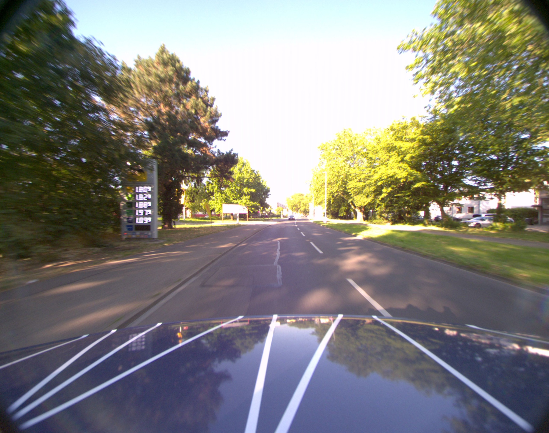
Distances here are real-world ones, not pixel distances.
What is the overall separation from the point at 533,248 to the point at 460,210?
47.0 meters

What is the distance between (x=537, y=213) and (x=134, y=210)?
5065 cm

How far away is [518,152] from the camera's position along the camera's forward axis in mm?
15634

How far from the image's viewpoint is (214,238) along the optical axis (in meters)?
12.4

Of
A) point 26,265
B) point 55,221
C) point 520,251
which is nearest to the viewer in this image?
point 26,265

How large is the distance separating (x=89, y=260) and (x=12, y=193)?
2647 mm

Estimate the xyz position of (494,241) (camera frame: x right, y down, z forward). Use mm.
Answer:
(10777, 1124, 9470)

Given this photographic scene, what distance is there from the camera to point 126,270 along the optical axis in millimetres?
5509

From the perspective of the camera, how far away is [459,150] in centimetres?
2248

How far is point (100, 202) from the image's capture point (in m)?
8.28

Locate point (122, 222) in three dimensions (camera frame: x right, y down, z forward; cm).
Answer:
(-768, 20, 964)

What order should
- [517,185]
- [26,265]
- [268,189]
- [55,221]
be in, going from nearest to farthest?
[26,265] → [55,221] → [517,185] → [268,189]

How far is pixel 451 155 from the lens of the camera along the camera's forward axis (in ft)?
76.9

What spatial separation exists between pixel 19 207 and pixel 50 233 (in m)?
1.02

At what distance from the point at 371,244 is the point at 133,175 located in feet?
40.7

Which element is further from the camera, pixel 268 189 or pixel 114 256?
pixel 268 189

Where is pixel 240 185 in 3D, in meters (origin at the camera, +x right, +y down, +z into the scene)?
(-6.64, -6.21, 36.43)

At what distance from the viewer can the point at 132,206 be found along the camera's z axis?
9.63 meters

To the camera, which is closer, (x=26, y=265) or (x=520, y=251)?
(x=26, y=265)

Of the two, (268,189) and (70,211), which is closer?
(70,211)

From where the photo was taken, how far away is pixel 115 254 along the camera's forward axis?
742cm

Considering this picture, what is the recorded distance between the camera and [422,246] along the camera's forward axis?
27.3 ft

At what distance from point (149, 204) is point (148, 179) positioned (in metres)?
1.26
